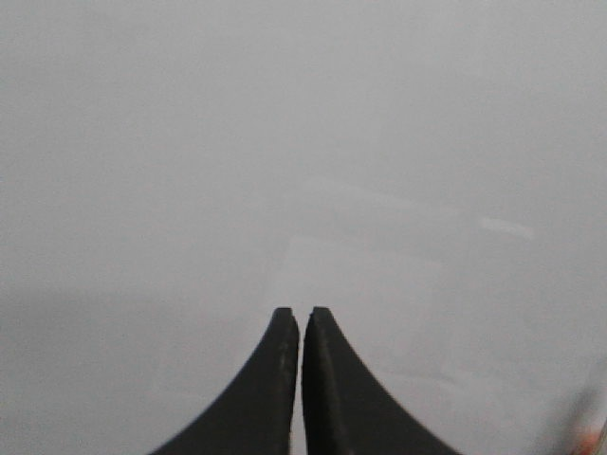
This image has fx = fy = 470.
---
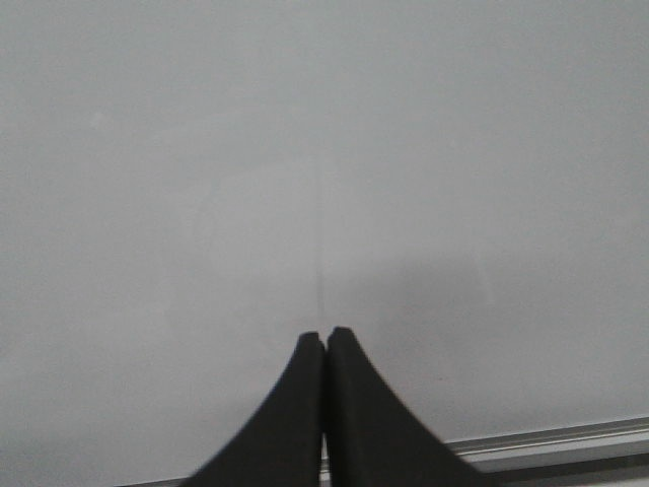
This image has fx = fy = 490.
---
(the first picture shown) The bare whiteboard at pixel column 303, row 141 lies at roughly 7.7 in from the camera.
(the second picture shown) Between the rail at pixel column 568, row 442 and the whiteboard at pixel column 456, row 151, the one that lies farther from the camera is the rail.
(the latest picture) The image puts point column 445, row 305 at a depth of 8.5 in.
